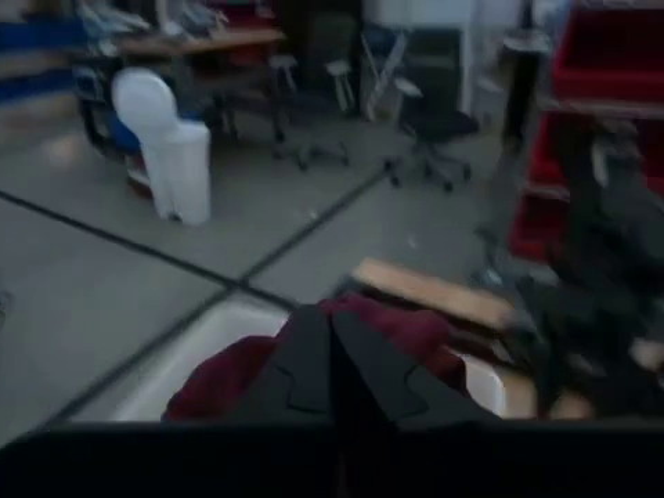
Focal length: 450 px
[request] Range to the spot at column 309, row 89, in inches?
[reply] 148.5in.
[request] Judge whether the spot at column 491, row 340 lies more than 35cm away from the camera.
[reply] Yes.
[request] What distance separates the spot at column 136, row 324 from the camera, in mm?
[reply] 1863mm.
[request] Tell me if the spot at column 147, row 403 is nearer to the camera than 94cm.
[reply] Yes.
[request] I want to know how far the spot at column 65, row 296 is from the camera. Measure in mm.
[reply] It's 2019mm away.
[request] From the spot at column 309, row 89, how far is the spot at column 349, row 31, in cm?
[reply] Close to 56.9cm.
